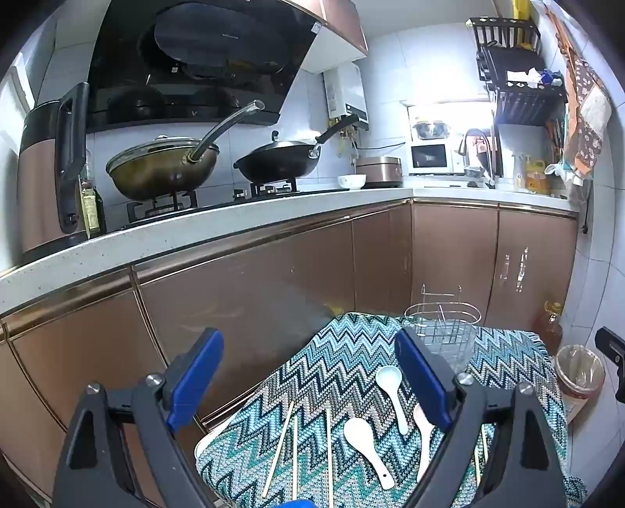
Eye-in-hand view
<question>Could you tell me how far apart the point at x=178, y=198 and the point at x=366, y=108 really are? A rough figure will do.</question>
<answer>Straight line: 1547 millimetres.</answer>
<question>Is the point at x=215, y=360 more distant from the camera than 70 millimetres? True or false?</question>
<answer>True</answer>
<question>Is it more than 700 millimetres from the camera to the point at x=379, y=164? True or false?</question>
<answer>True</answer>
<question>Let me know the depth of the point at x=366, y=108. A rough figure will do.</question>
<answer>Somewhere near 1488 millimetres.</answer>
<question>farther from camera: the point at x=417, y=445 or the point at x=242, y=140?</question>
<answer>The point at x=242, y=140 is deeper.</answer>
